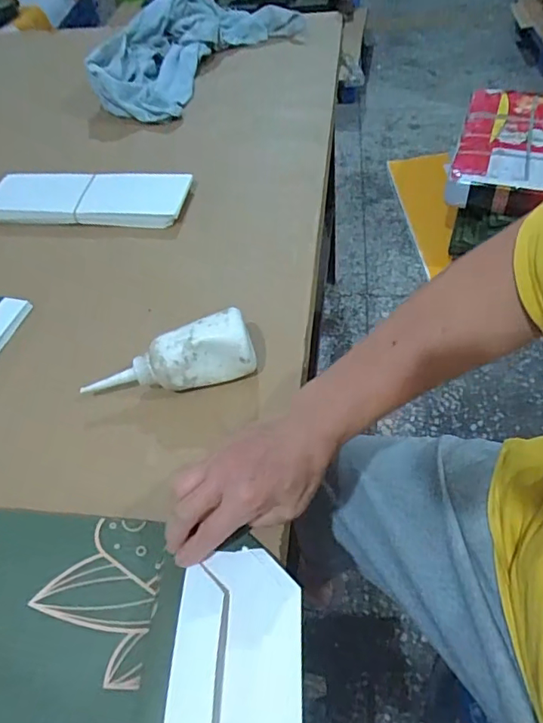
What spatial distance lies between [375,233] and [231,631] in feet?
4.679

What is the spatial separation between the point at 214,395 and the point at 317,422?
0.142 meters

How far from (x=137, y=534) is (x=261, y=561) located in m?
0.102

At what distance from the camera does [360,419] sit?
0.388 meters

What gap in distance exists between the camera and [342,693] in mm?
923

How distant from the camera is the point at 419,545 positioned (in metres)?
0.491

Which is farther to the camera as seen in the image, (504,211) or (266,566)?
(504,211)

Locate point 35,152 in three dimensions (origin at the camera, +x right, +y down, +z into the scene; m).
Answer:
(-0.382, -0.337, 0.858)

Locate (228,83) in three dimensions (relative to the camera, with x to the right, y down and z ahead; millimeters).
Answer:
(-73, -476, 899)

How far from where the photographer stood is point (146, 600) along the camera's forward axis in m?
0.397

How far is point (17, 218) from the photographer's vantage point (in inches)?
27.58

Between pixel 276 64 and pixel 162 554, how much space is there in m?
0.840

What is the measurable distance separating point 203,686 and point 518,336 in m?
0.328

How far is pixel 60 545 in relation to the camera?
1.352ft

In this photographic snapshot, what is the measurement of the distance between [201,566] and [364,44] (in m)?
2.449

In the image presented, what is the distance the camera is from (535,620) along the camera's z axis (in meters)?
0.338

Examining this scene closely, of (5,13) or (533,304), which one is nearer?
(533,304)

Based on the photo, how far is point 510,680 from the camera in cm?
37.5

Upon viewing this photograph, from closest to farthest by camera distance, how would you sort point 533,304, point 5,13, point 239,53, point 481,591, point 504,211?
point 533,304
point 481,591
point 239,53
point 504,211
point 5,13

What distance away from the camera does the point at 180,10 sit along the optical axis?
2.984ft

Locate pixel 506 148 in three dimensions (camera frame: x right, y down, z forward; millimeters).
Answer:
(639, -579, 1416)

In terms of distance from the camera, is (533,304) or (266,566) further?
(266,566)

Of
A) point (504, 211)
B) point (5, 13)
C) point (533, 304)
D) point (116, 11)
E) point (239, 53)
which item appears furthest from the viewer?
point (116, 11)
